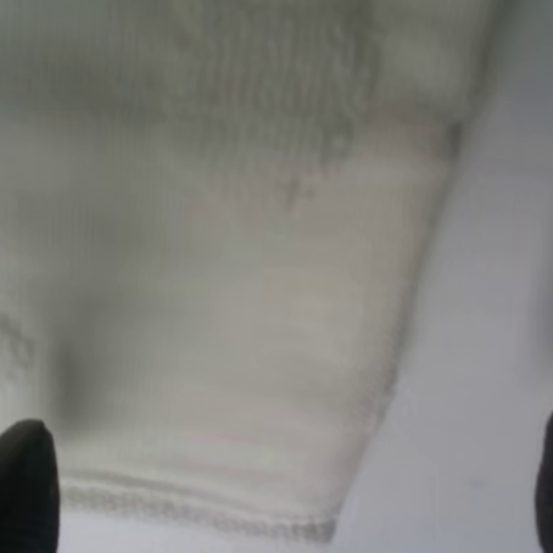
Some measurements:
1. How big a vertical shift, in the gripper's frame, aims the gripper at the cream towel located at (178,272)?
2.9 cm up.
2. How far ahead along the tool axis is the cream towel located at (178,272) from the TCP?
0.6 cm.
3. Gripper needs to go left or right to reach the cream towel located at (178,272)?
Left.
